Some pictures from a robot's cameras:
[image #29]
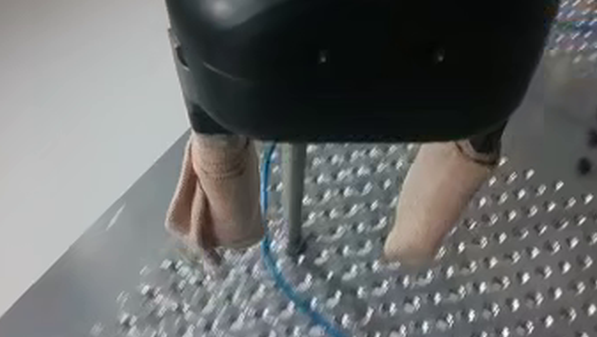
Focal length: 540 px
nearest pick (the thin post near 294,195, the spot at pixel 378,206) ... The thin post near 294,195
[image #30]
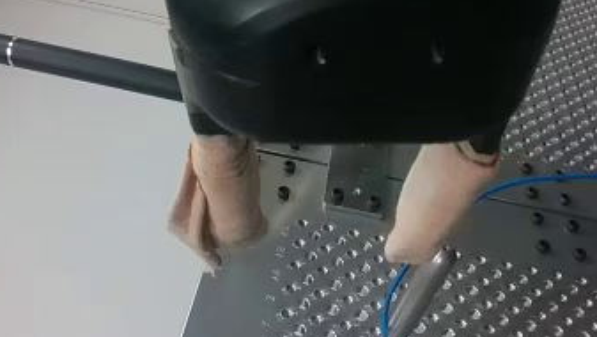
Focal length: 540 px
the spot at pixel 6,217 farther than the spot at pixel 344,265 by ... 785 millimetres
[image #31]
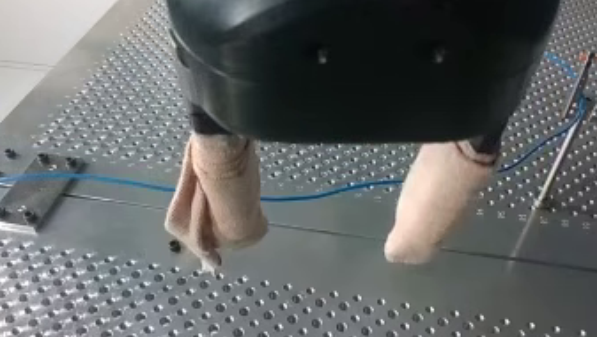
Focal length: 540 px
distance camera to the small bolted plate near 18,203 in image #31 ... 515 millimetres
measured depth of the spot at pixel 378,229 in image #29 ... 338 millimetres
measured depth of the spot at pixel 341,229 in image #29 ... 339 millimetres
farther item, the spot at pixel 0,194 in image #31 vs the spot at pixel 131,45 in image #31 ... The spot at pixel 131,45 in image #31
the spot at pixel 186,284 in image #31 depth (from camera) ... 454 millimetres
